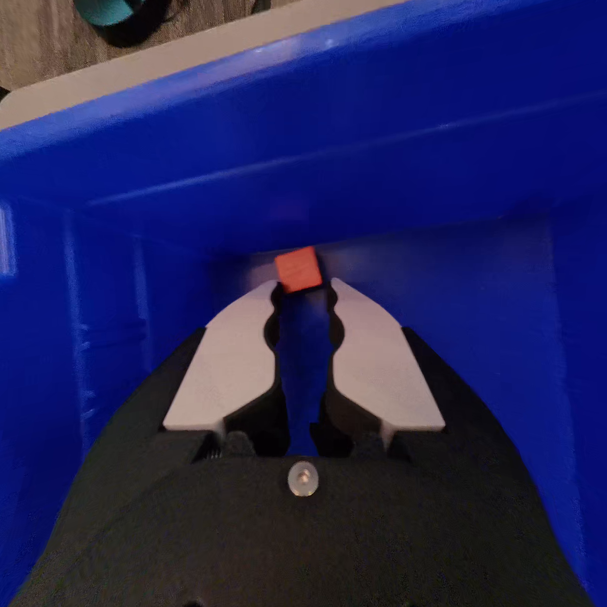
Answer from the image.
From the lens, pixel (224,48) is about 16.1 centimetres away.
The distance separating pixel (224,48) and the pale worktop near (98,78) is roughly 9.6 centimetres.
Seen from the camera, the pale worktop near (98,78) lies at a depth of 17.9 centimetres.
Of pixel (364,344) and pixel (510,536), the one farther from the camera is pixel (364,344).
Of the two, pixel (216,332) and the deep blue box near (295,137), the farther is pixel (216,332).
